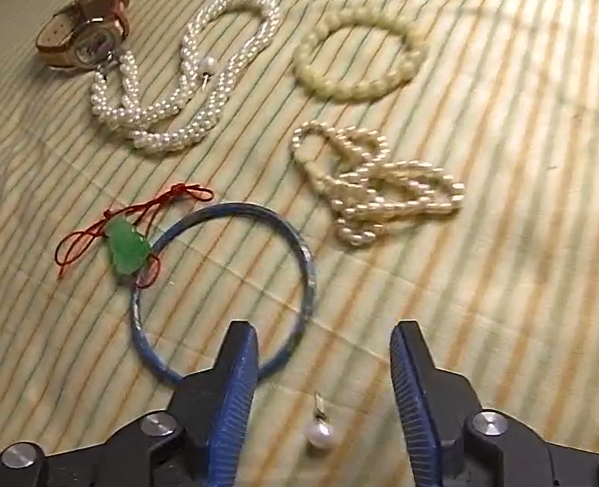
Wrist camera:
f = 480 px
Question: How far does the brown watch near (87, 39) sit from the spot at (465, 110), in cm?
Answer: About 20.3 cm.

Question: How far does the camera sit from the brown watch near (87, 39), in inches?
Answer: About 9.1 in.

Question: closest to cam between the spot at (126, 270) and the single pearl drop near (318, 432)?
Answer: The single pearl drop near (318, 432).

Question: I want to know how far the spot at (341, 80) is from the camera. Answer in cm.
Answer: About 19.7 cm.

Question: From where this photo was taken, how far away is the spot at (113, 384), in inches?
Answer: About 6.2 in.

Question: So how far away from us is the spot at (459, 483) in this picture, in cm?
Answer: About 6.9 cm.

